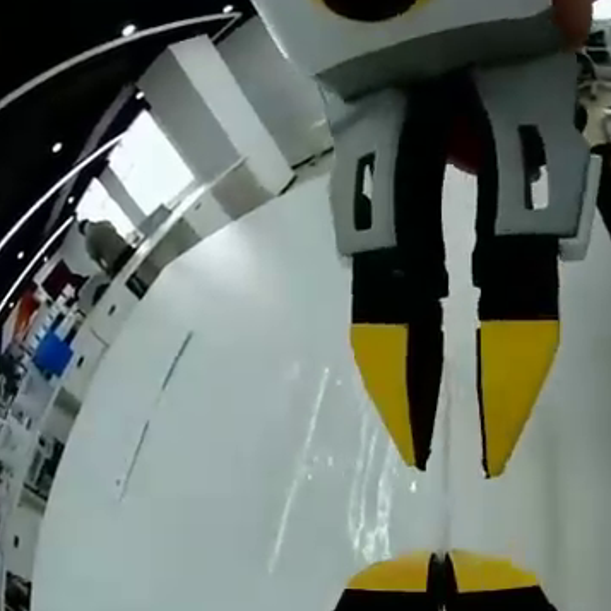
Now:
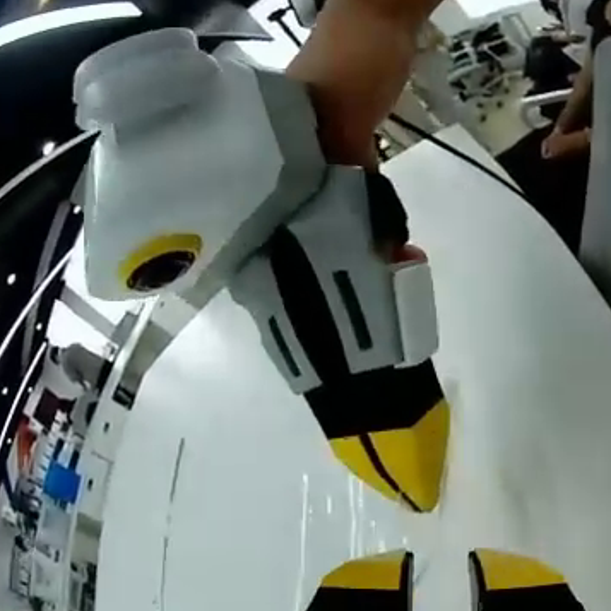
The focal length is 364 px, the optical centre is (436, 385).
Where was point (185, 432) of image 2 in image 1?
[196, 320]
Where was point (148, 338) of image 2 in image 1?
[175, 234]
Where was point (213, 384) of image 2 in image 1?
[236, 281]
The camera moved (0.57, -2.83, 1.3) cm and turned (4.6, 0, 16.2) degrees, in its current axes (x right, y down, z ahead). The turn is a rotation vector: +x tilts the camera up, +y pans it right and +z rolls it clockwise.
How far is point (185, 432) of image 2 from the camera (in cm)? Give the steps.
In image 1: (196, 320)
Lens distortion: too large to triangulate
Estimated depth: about 48.1 cm
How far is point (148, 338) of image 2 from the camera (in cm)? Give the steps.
In image 1: (175, 234)
Lens distortion: too large to triangulate
Estimated depth: about 238.9 cm
